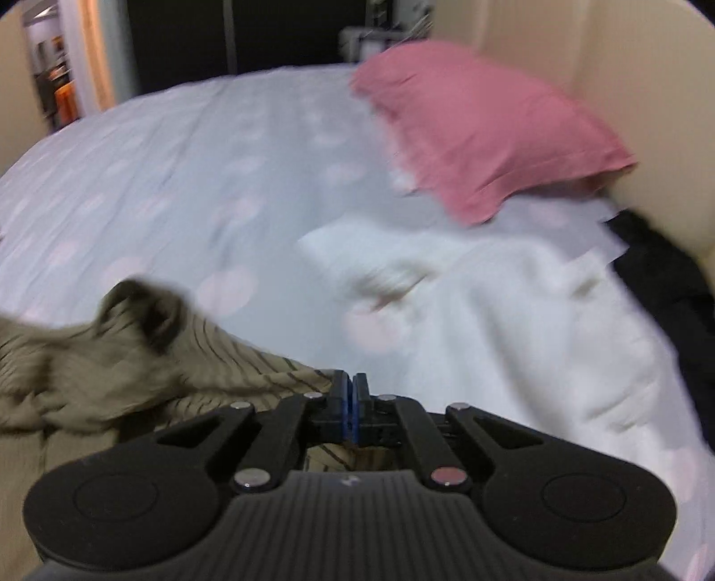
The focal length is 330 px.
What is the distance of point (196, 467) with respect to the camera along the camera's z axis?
2.21 inches

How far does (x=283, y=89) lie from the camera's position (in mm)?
938

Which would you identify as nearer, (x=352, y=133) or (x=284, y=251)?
(x=284, y=251)

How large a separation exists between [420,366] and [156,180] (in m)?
0.607

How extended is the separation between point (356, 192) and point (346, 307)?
0.778ft

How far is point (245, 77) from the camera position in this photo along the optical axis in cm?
109.6

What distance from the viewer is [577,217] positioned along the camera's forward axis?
0.525 meters

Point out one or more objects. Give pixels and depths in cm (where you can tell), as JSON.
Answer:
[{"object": "pink pillow", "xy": [483, 138], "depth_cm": 48.9}, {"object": "dark garment", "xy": [662, 277]}]

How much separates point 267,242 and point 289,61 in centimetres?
215.7

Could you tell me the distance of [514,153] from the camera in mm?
483

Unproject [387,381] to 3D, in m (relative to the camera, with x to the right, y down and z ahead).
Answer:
(0.028, 0.085, 0.304)

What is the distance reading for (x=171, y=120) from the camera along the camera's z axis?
0.787 metres

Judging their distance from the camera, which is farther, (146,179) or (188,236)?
(146,179)

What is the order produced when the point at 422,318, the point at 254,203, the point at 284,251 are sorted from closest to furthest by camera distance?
1. the point at 422,318
2. the point at 284,251
3. the point at 254,203

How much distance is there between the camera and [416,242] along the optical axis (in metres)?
0.381

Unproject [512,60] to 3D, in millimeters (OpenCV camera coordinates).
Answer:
(478, -718, 774)

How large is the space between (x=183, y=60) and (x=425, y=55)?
201.7 cm

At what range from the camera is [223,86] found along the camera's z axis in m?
1.018
